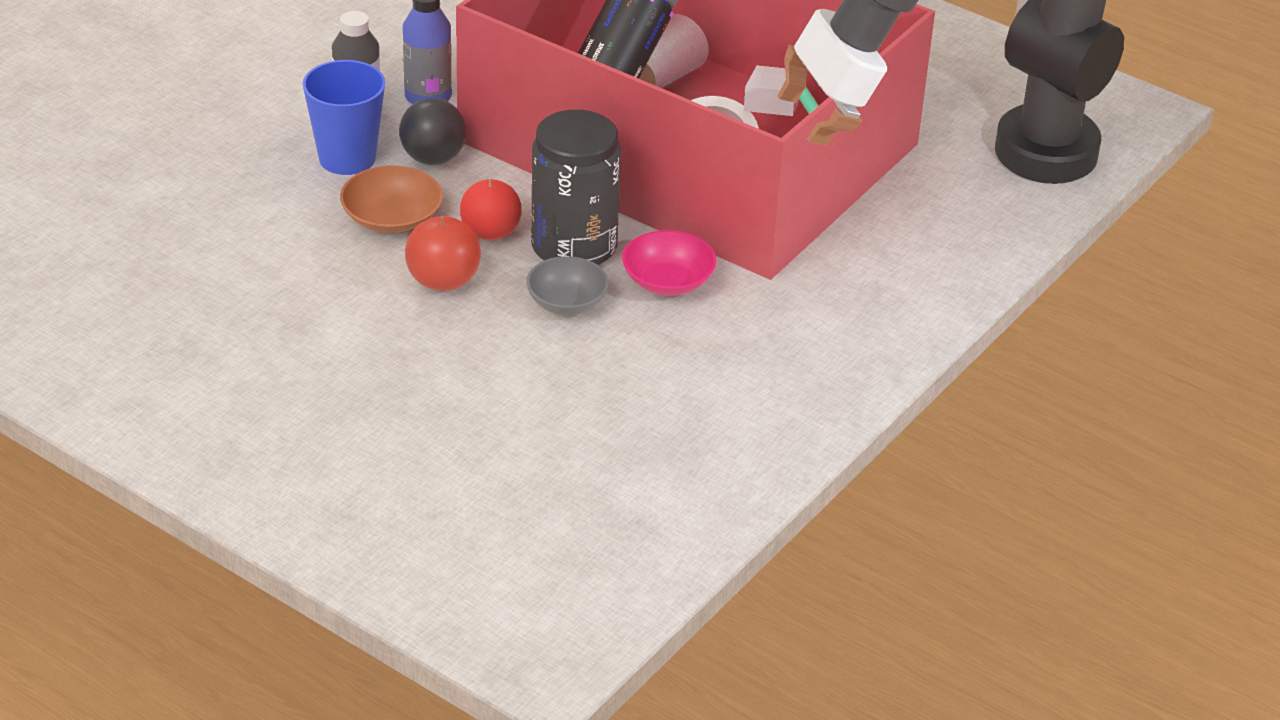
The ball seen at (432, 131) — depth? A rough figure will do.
About 9 ft
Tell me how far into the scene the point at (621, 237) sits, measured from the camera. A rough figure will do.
About 9 ft
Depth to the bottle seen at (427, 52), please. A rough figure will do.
About 9 ft
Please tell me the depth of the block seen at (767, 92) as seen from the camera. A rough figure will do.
About 9 ft
